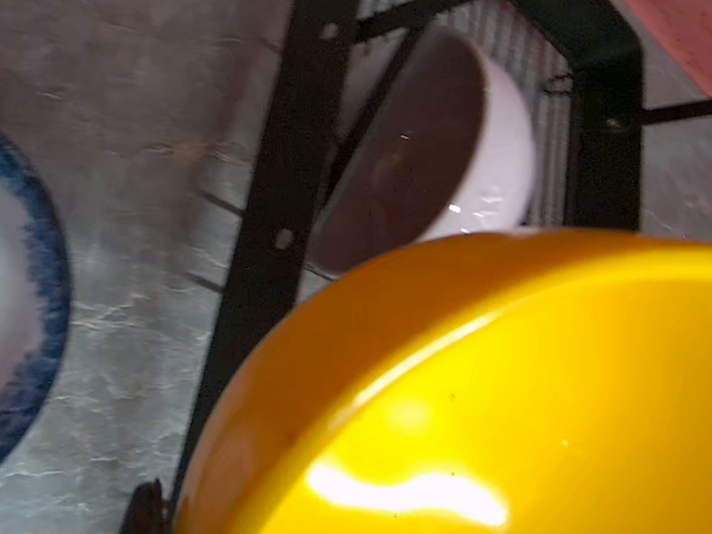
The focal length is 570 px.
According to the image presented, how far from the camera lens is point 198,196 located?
275mm

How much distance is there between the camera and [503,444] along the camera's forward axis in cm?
13.9

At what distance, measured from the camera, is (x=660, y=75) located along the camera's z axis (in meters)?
0.723

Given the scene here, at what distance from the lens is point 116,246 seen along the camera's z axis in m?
0.242

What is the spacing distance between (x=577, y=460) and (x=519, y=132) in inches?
5.38

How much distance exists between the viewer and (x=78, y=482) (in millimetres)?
229

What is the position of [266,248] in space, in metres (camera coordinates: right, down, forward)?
(-0.039, -0.007, 0.246)

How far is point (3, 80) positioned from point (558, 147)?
0.453 meters

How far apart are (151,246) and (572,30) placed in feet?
1.204

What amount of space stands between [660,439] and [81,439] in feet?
0.648

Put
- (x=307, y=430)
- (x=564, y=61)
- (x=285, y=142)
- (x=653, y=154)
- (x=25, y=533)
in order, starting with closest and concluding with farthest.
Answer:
(x=307, y=430)
(x=25, y=533)
(x=285, y=142)
(x=564, y=61)
(x=653, y=154)

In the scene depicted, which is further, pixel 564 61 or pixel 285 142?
pixel 564 61

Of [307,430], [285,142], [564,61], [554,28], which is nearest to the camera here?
[307,430]

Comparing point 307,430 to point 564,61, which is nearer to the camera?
point 307,430

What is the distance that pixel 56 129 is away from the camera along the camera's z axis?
8.67 inches

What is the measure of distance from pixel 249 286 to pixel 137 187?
68 millimetres

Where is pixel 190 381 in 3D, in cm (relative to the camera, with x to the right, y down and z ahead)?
(-7.8, 5.1, 27.0)

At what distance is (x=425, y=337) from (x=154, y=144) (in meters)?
0.221

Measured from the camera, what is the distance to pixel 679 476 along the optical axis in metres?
0.129

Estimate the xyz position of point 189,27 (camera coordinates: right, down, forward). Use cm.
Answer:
(-8.2, -11.3, 27.2)

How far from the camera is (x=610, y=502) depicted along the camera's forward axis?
0.137m

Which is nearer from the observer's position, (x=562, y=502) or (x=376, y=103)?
(x=562, y=502)

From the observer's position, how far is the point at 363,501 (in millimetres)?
135
